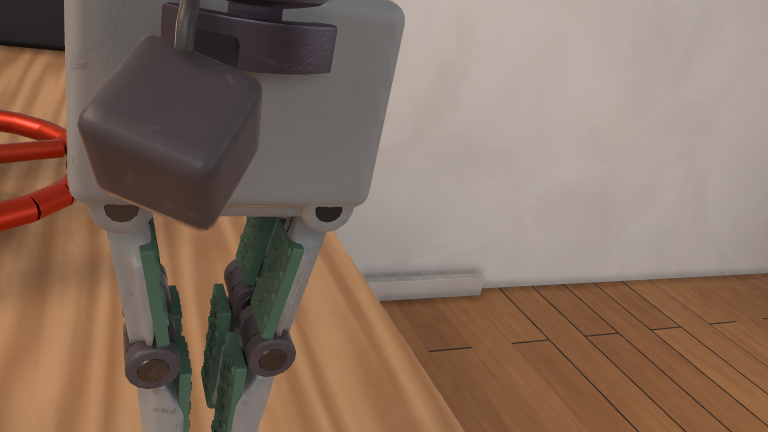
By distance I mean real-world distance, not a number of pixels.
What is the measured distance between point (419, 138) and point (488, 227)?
42.7 cm

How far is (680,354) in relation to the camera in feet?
6.536

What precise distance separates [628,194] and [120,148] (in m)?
2.293

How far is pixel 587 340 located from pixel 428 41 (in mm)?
1041

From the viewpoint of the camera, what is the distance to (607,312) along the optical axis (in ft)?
7.076

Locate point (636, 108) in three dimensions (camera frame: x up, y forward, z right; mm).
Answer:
(350, 2045, 822)

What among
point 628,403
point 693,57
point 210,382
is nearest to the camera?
point 210,382

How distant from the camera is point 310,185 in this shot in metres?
0.176

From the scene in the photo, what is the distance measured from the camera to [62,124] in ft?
2.372

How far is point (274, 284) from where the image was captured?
0.196 metres

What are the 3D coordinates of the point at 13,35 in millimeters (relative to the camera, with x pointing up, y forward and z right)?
(279, 973, -573)

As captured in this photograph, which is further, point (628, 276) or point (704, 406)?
point (628, 276)

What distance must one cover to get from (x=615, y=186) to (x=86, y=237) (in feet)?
6.438

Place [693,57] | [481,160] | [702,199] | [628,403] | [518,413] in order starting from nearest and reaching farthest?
[518,413]
[628,403]
[481,160]
[693,57]
[702,199]

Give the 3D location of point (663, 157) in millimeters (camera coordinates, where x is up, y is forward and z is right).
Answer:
(204, 2191, 974)

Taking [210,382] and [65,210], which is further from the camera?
[65,210]

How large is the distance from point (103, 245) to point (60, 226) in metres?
0.047

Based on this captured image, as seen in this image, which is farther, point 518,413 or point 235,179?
point 518,413

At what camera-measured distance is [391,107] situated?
5.631ft

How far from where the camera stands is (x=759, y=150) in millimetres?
2364

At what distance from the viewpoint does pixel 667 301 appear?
2.318 metres

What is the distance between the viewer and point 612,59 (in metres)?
1.922

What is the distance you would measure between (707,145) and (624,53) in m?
0.581
